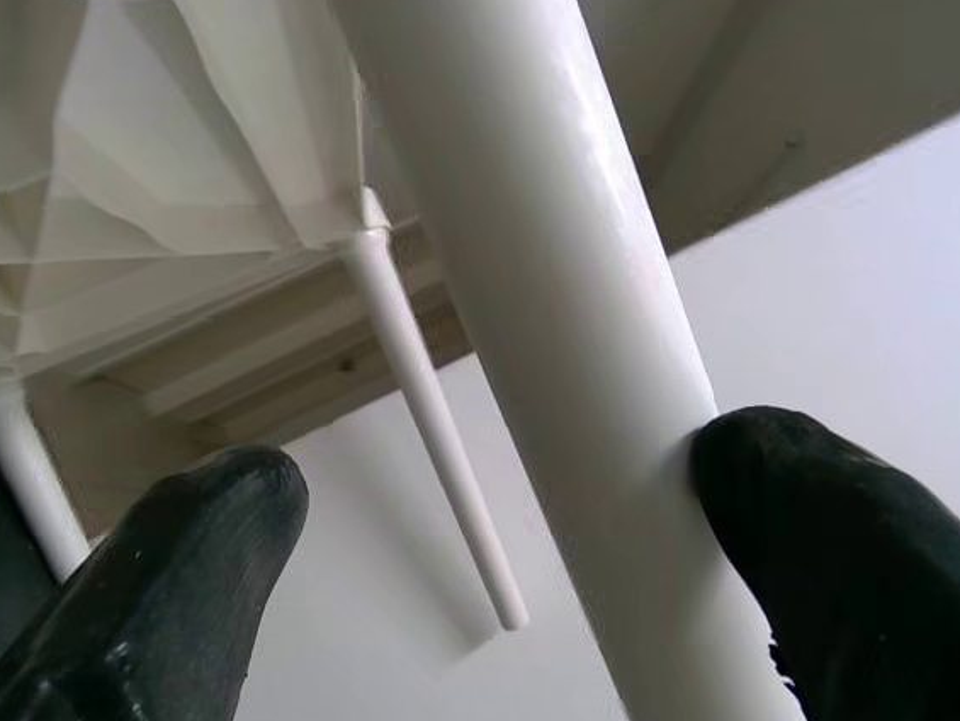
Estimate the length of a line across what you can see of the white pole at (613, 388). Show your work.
Physical size ≈ 2.8 cm
Endpoints: (512, 431), (697, 354)
Apparent size = √((697 − 512)² + (431 − 354)²) = 200 px
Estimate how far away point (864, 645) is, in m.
0.070
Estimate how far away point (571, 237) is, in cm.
8.3
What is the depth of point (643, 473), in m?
0.090
